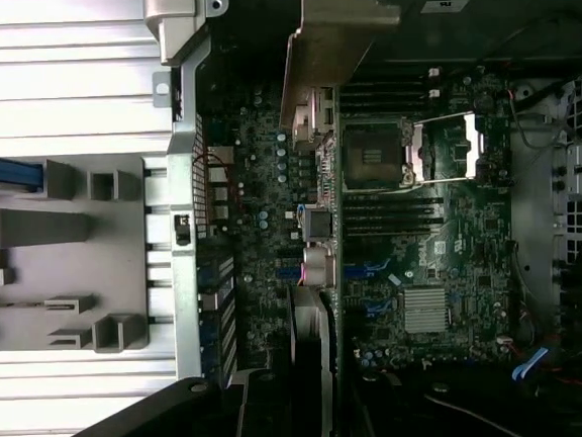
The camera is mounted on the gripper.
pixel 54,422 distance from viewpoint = 0.426 m.
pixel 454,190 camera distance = 0.408 m.
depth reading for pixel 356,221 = 0.405 m.
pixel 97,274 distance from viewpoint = 0.421 m.
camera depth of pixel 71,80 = 0.426 m.
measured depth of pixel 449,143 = 0.408 m.
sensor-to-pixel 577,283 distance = 0.346 m.
